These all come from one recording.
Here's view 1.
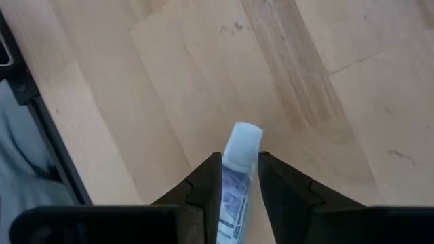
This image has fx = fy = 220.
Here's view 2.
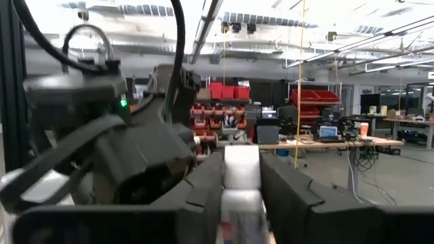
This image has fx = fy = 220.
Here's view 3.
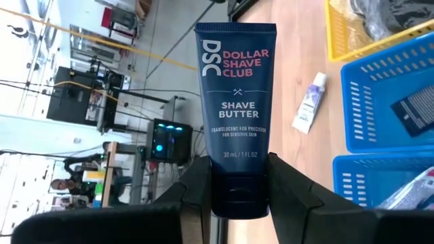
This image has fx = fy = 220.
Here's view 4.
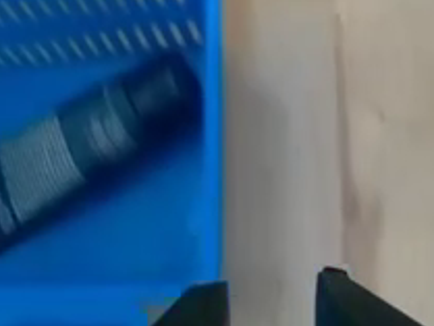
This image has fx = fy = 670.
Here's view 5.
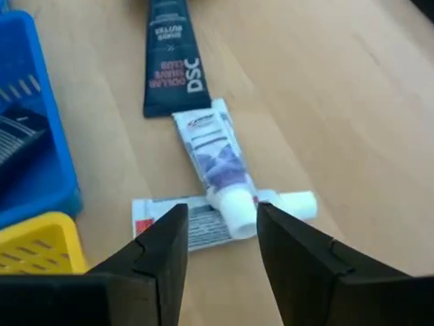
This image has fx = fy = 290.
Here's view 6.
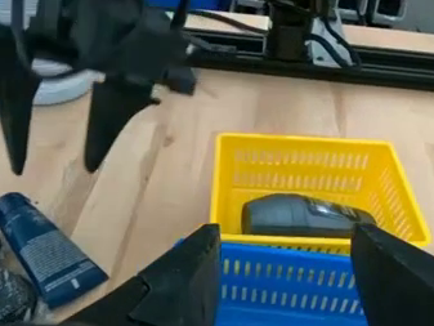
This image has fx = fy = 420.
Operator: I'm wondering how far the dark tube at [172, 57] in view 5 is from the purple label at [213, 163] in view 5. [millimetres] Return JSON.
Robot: {"value_mm": 89}
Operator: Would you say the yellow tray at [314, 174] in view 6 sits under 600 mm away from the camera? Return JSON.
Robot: {"value": true}
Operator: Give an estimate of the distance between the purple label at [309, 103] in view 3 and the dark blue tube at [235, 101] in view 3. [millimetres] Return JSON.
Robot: {"value_mm": 295}
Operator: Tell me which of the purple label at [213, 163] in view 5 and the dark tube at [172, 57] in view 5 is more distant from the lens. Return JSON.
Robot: {"value": "dark tube"}
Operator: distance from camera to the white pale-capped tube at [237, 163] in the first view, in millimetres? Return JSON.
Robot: {"value_mm": 114}
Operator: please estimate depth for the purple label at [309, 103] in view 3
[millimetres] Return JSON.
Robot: {"value_mm": 362}
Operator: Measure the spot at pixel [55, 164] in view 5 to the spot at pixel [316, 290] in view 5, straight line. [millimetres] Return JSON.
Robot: {"value_mm": 165}
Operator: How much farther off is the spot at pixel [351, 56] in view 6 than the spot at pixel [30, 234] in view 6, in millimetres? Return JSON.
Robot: {"value_mm": 209}
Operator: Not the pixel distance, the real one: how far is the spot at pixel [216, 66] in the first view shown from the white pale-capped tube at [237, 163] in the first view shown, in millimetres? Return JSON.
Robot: {"value_mm": 56}
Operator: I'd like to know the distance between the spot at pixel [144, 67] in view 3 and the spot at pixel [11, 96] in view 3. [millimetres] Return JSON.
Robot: {"value_mm": 2552}
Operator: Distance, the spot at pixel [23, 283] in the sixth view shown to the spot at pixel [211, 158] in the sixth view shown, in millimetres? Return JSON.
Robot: {"value_mm": 198}
